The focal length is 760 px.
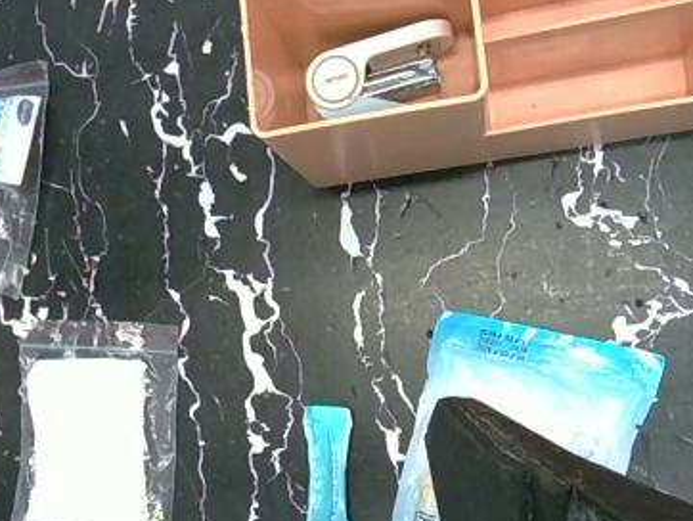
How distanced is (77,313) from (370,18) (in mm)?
205

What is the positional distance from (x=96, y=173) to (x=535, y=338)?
0.233 metres

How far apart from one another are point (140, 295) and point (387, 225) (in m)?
0.129

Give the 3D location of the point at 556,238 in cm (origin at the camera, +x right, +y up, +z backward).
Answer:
(8.9, 0.9, -34.2)

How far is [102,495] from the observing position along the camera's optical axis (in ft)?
1.181

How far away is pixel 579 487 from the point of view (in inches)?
3.81

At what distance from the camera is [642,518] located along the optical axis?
8.7 centimetres

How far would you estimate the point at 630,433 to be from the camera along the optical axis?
316 mm

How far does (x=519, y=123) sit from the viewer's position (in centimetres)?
34.0

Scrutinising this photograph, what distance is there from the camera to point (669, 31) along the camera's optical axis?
0.307 meters

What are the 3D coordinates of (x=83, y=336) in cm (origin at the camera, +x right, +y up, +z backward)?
(-13.6, -3.9, -37.4)

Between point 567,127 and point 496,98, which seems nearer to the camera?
point 567,127

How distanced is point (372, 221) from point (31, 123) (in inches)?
7.42

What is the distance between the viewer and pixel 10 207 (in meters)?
0.387

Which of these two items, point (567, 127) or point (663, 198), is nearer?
point (567, 127)

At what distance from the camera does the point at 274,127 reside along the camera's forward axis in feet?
1.001

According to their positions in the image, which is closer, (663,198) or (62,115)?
(663,198)

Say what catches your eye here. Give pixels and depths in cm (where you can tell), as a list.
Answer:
- thin teal sachet [326,483]: 34.2 cm
- orange-pink plastic file rack [496,29]
- light blue soft pack [523,378]: 32.9 cm
